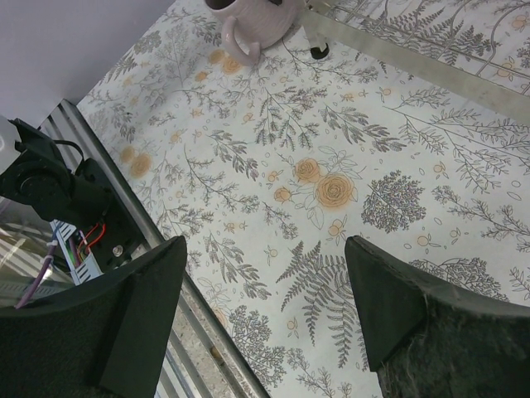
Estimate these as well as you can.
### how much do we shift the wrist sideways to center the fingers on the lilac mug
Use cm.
Left: 1 cm

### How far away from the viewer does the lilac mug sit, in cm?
~41 cm

